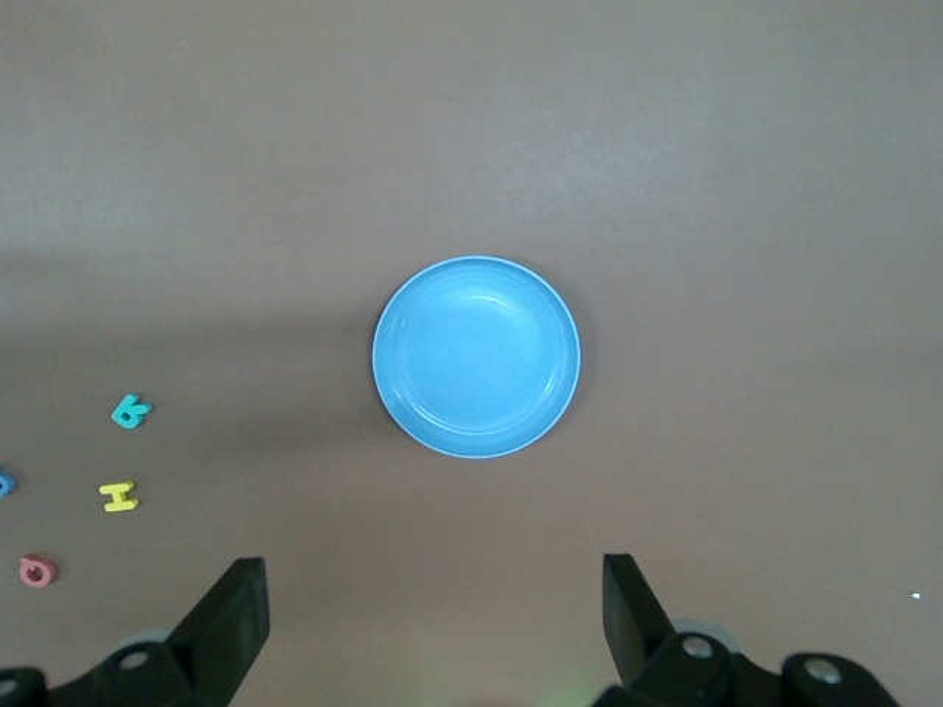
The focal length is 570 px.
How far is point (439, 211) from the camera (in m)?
0.53
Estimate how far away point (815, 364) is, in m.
0.56
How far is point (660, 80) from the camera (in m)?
0.51
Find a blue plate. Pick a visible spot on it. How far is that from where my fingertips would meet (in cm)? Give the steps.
Where the fingertips would meet: at (437, 563), depth ≈ 16.4 cm
Blue plate: at (476, 342), depth ≈ 55.6 cm
Ahead = object depth - fingertip depth = 55.6 - 16.4 = 39.2 cm
Right of the fingertips ≈ 1.3 cm
Down from the fingertips ≈ -7.3 cm
Straight-line distance = sqrt(ahead^2 + right^2 + down^2) = sqrt(39.2^2 + 1.3^2 + (-7.3)^2) = 39.9 cm
